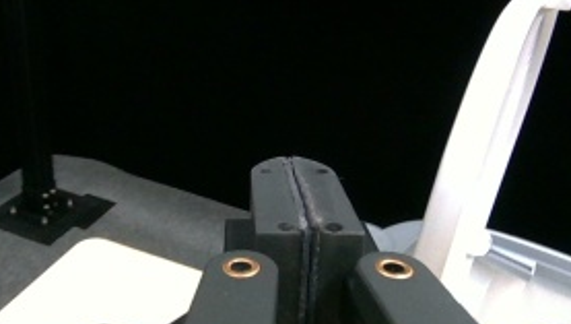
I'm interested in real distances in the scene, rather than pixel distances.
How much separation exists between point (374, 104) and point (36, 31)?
0.989 meters

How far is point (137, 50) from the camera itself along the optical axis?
1.407 m

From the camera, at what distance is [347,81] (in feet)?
4.071

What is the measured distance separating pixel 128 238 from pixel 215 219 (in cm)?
32.2

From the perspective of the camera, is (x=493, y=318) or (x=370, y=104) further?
(x=370, y=104)

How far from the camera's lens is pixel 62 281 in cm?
47.9

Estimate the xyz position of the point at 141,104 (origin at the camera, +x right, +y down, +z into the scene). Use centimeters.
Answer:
(-49.5, -19.8, 150.0)

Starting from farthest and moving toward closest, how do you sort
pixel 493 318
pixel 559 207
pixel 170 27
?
pixel 170 27 → pixel 559 207 → pixel 493 318

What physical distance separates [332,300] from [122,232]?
1.561 metres

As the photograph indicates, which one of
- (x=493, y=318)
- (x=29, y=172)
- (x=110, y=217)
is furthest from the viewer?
(x=110, y=217)

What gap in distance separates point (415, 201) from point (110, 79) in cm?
106.3

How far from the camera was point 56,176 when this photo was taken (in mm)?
1751

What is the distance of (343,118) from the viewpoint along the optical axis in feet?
4.241

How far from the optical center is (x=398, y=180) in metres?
1.312

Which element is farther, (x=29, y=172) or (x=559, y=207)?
(x=29, y=172)

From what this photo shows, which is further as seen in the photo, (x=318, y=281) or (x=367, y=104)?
(x=367, y=104)

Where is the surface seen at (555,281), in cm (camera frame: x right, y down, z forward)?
(13.7, 6.1, 23.8)

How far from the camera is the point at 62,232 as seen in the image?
1.472 m

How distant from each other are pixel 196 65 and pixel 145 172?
49.4cm

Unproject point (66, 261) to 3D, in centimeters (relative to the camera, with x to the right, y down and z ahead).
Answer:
(-25.9, 11.7, 50.8)

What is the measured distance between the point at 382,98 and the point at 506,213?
46.1 cm

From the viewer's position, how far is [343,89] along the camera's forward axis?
1255 mm

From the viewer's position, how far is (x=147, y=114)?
151.3 cm
